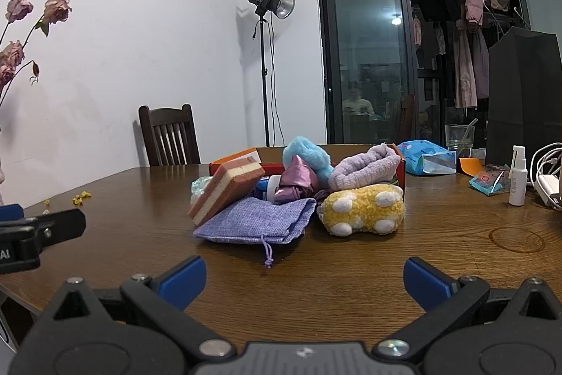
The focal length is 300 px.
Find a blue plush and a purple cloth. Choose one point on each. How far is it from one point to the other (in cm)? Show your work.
Blue plush: at (313, 155), depth ≈ 38.0 cm
Purple cloth: at (299, 182), depth ≈ 36.1 cm
Gap across the image ≈ 3.8 cm
Depth gap = 38.0 − 36.1 = 1.9 cm
Straight-line distance = √(gap across the image² + depth gap²) = √(3.8² + 1.9²) = 4.2 cm
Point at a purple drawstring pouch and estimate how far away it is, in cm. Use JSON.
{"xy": [249, 221], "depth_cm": 32.2}
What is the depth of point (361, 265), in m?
0.284
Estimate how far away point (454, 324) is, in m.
0.064
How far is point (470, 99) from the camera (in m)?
2.733
